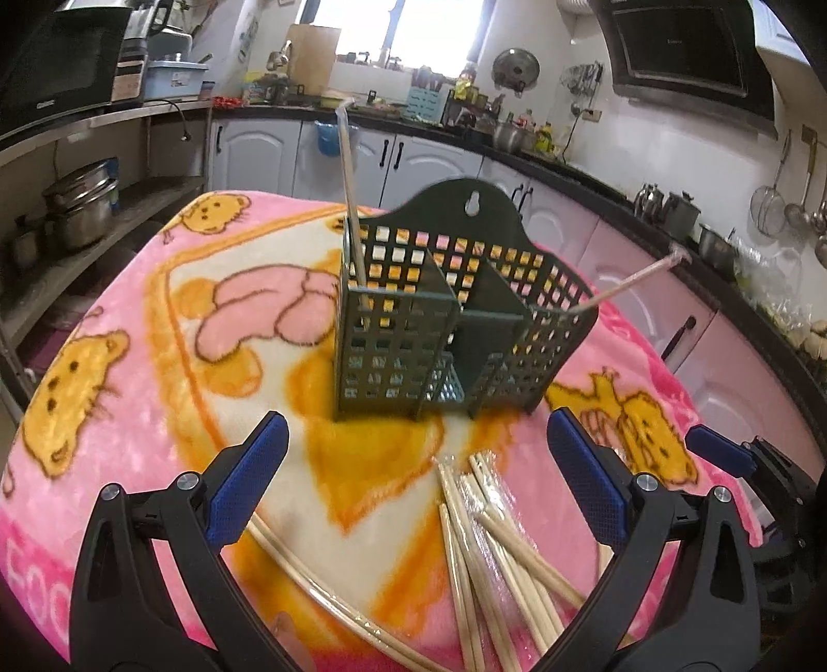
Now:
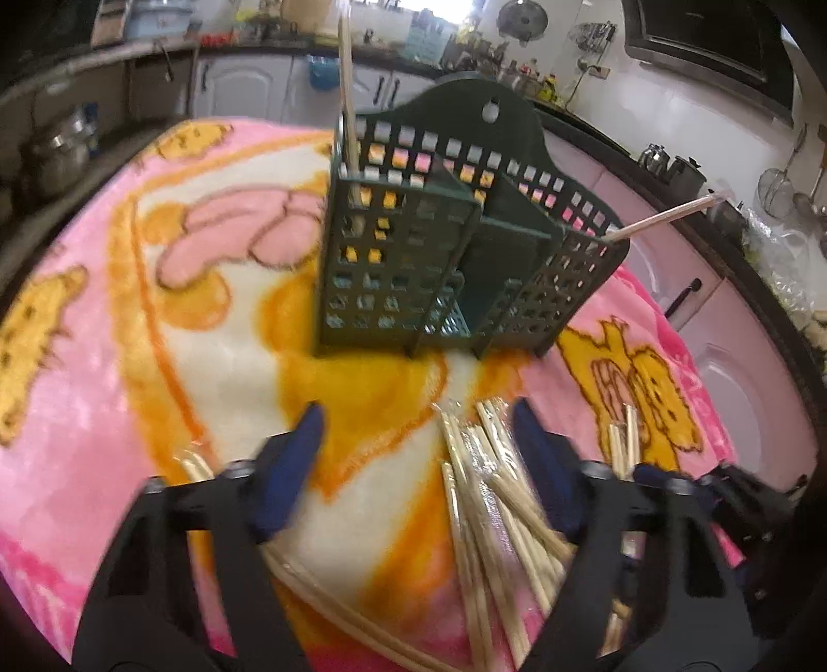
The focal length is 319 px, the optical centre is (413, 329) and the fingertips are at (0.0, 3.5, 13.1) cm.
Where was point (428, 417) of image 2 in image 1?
[428, 468]
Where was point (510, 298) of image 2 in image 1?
[494, 368]
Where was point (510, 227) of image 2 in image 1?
[486, 315]
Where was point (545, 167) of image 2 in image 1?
[525, 247]
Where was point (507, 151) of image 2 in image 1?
[489, 239]
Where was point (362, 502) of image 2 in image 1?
[373, 534]
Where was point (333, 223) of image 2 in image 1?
[346, 322]
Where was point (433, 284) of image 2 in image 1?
[428, 363]
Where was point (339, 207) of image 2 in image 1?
[350, 311]
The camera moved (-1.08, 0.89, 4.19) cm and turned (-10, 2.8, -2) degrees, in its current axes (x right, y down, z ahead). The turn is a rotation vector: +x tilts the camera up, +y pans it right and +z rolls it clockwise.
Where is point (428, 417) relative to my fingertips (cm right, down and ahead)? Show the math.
Match in image 1: (428, 468)
Lens distortion: small
With the camera's turn undone = (428, 468) rotated by (10, -2.8, 2) degrees = (408, 406)
Disparity in x = 408 - 428 = -20 px
Pixels from centre = 408 - 413 = -5 px
Depth = (focal length · move right - pixels from centre · move ahead) / disparity = (319 · (-1.08) - (-5) · 4.19) / (-20) = (-344.52 - (-20.95)) / (-20) = -323.57 / (-20) = 16.2 cm
Right of the camera = (x - centre x) · depth / focal length = (428 - 413) · 16.2 / 319 = 0.8 cm
Down from the camera = (y - centre y) · depth / focal length = (417 - 329) · 16.2 / 319 = 4.5 cm
From the fingertips = (right, down, depth) - fingertips = (0.8, 4.5, 16.2) - (0.0, 3.5, 13.1) = (0.8, 1.0, 3.1) cm
Is that point where the fingertips would close? no
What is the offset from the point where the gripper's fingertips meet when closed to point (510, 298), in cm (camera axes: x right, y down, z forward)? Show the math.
Match in image 1: (494, 368)
Lens distortion: small
With the camera's turn undone = (494, 368) rotated by (10, -2.8, 2) degrees = (477, 314)
Disparity in x = 477 - 510 = -33 px
Pixels from centre = 477 - 413 = 64 px
Depth = (focal length · move right - pixels from centre · move ahead) / disparity = (319 · (-1.08) - 64 · 4.19) / (-33) = (-344.52 - 268.16) / (-33) = -612.68 / (-33) = 18.6 cm
Right of the camera ≈ 5.9 cm
Down from the camera ≈ -1.9 cm
From the fingertips = (right, down, depth) - fingertips = (5.9, -1.9, 18.6) - (0.0, 3.5, 13.1) = (5.9, -5.4, 5.5) cm
Is that point where the fingertips would close? no
